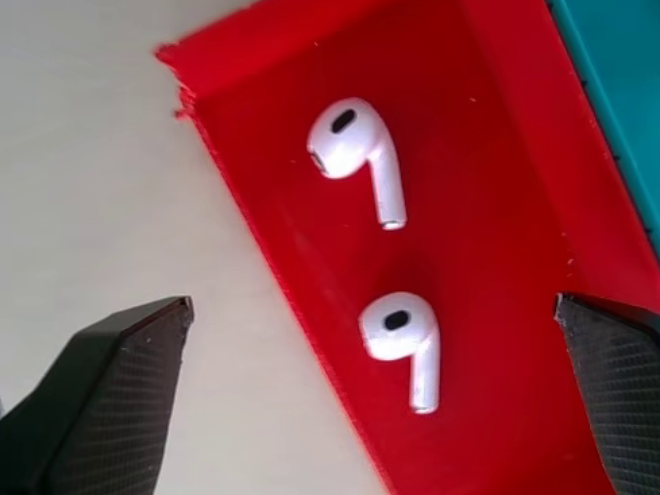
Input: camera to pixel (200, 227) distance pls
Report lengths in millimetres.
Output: Pixel (200, 227) sits about 149 millimetres away.
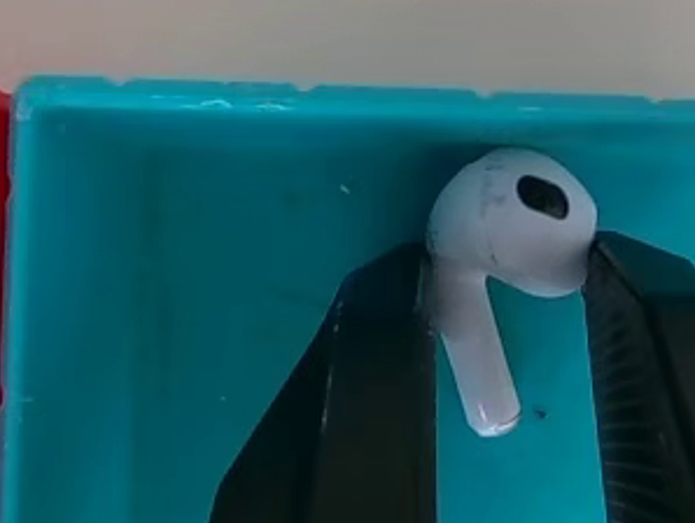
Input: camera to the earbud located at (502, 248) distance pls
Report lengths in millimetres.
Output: The earbud located at (502, 248) sits about 91 millimetres away.
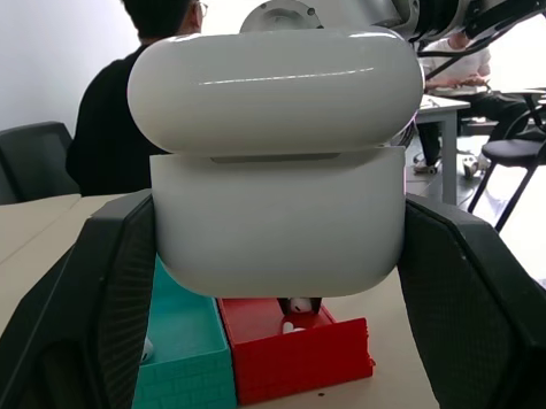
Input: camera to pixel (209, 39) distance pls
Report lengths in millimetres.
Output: Pixel (209, 39) sits about 80 millimetres away.
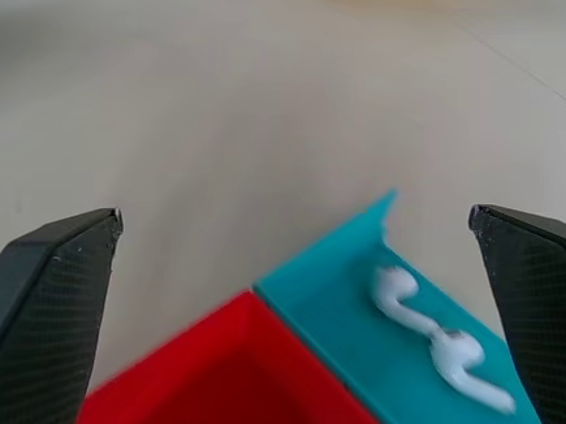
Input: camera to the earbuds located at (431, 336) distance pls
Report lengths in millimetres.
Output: The earbuds located at (431, 336) sits about 183 millimetres away.
